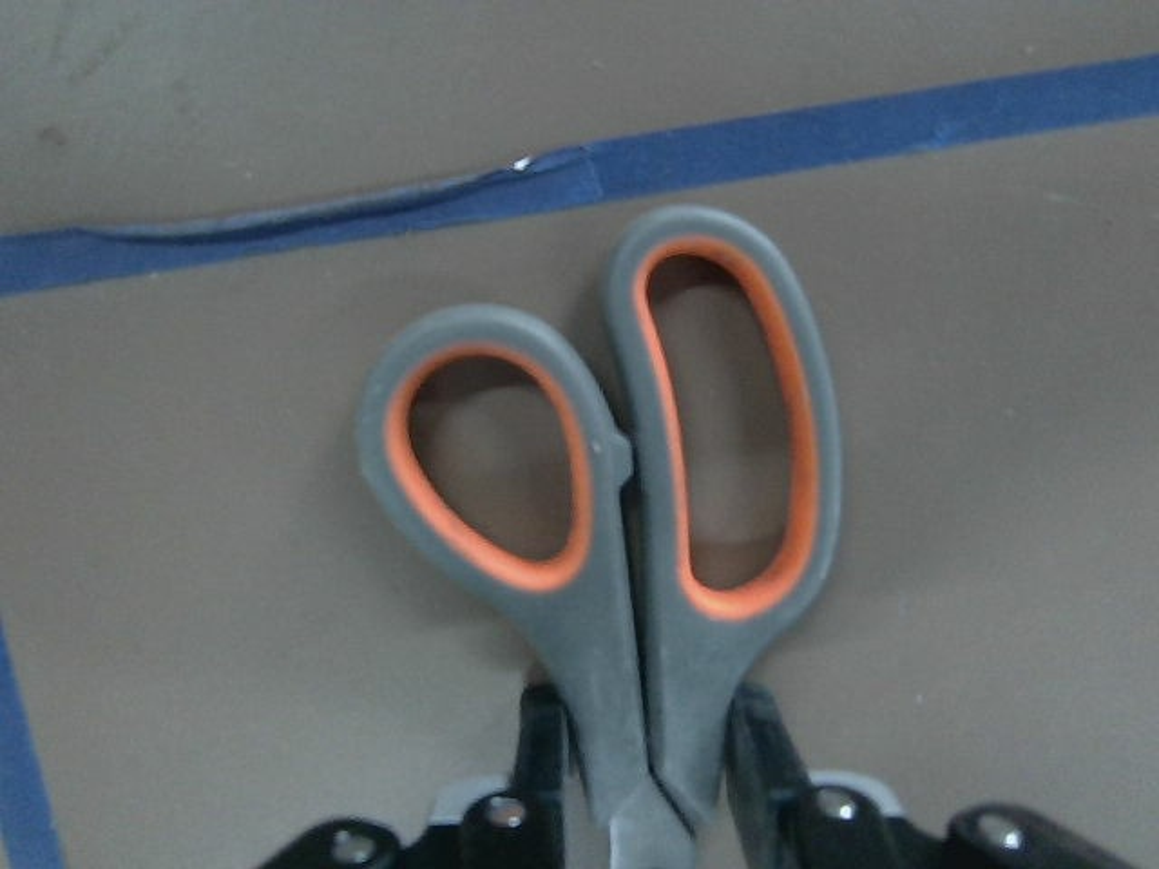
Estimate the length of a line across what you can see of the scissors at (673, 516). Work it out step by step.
Physical span ≈ 6.6 cm
Edges: (511, 620), (836, 412)
Span in pixels = √((836 - 511)² + (620 - 412)²) = 386 px
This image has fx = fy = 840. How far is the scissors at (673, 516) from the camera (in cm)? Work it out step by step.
Depth = focal length × physical span / span in pixels = 840 × 6.6 / 386 = 14.4 cm
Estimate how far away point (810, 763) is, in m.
0.158
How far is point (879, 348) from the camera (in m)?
0.147
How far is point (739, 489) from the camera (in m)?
0.148
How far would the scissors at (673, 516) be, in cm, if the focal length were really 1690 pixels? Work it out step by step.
Depth = focal length × physical span / span in pixels = 1690 × 6.6 / 386 = 28.9 cm
